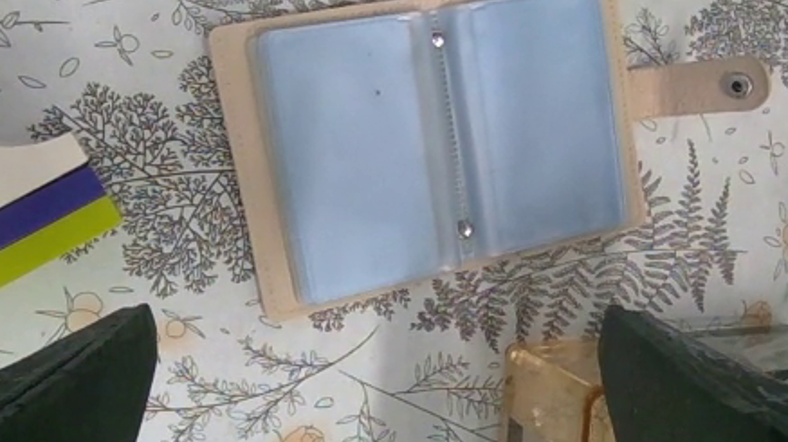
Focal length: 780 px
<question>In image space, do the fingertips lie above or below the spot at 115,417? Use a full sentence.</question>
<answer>In the image, the fingertips are above the spot at 115,417.</answer>
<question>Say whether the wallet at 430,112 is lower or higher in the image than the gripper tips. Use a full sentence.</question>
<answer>In the image, the wallet at 430,112 appears higher than the gripper tips.</answer>
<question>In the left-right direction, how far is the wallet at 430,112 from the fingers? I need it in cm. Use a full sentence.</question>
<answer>I need to move sideways to line up with the wallet at 430,112, and the move is 1.5 cm right.</answer>
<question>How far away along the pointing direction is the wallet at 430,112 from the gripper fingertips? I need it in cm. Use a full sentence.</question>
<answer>Moving straight along its axis, the tool tip reaches the level of the wallet at 430,112 after 13.0 cm.</answer>
